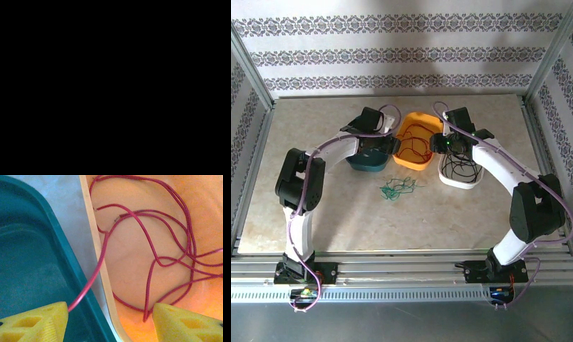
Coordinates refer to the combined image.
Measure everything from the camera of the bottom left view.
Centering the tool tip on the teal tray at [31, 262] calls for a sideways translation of 8.9 cm left.
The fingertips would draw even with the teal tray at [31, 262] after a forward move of 6.7 cm.
